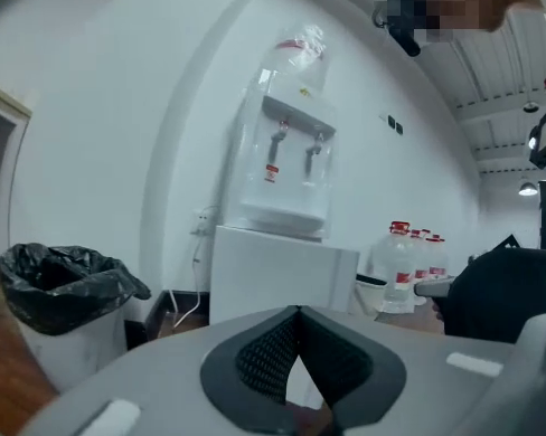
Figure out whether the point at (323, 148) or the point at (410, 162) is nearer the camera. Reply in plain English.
The point at (323, 148) is the nearer one.
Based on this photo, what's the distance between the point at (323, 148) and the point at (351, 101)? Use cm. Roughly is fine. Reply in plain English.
approx 81 cm
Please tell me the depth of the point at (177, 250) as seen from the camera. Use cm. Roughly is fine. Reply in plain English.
Maybe 63 cm.
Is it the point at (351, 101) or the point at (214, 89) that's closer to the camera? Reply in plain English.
Going with the point at (214, 89).
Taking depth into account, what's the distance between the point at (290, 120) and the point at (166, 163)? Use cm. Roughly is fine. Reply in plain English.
Close to 42 cm.
